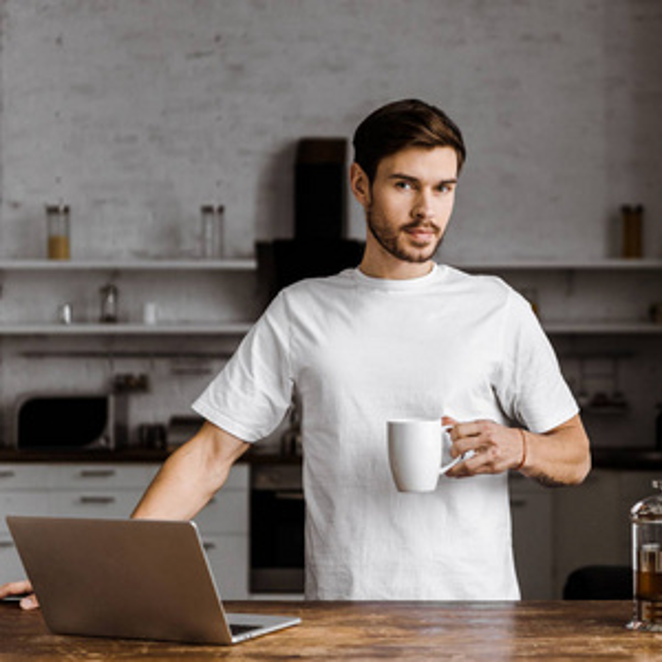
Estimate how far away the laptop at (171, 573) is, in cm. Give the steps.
Endpoints: (40, 610), (300, 619)
True span ≈ 33.6 cm
Span in the image = √((300 − 40)² + (619 − 610)²) = 260 px
Focal length ≈ 1260 px
Depth = focal length × true span ÷ span in the image = 1260 × 33.6 ÷ 260 = 162.8 cm
